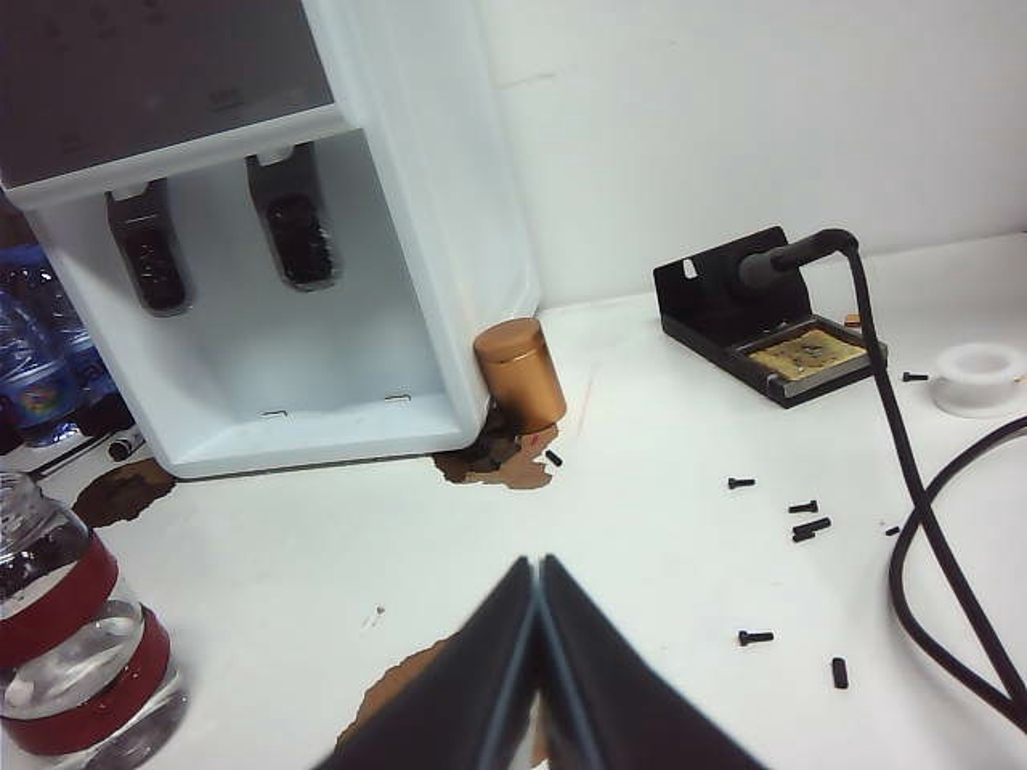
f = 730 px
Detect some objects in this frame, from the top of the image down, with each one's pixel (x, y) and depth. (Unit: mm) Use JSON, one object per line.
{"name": "white water dispenser", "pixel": [286, 233], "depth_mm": 428}
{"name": "black soldering iron", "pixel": [758, 273], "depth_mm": 464}
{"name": "copper metal cup", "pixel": [514, 358], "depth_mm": 465}
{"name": "white plastic spool", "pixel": [976, 379], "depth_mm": 396}
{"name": "blue plastic water bottle", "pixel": [39, 392], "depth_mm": 671}
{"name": "black screw", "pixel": [840, 672], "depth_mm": 275}
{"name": "clear glass jar", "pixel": [90, 677], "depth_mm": 288}

